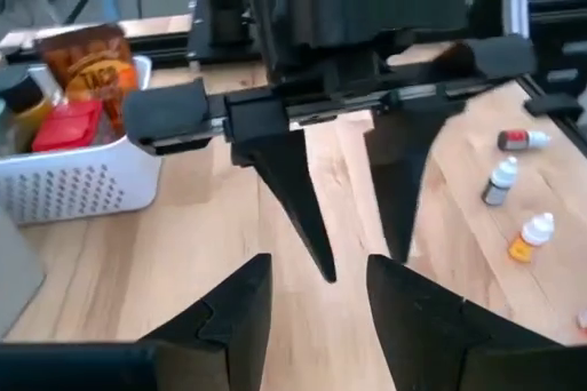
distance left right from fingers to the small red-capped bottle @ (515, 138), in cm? 22.0 to the right
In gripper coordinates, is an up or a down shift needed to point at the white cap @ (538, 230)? down
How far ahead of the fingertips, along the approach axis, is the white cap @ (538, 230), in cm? 15.8
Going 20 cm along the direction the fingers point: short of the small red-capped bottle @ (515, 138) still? yes
